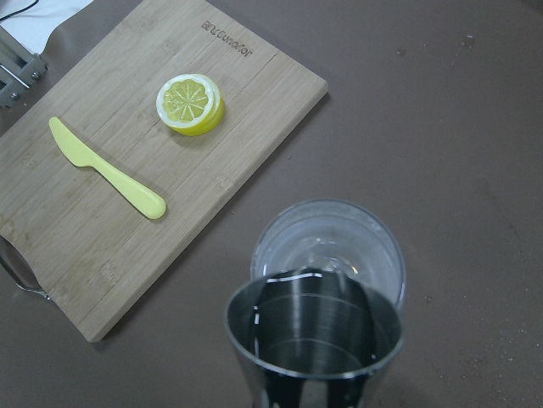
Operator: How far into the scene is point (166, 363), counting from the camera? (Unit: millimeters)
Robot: 350 millimeters
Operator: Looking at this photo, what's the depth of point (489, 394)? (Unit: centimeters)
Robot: 30.9 centimeters
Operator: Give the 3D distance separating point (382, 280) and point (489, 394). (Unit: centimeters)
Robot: 21.5 centimeters
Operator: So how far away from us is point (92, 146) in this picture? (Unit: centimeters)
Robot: 40.6 centimeters
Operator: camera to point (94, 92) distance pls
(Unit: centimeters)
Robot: 42.6 centimeters
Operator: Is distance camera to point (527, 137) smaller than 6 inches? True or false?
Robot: false
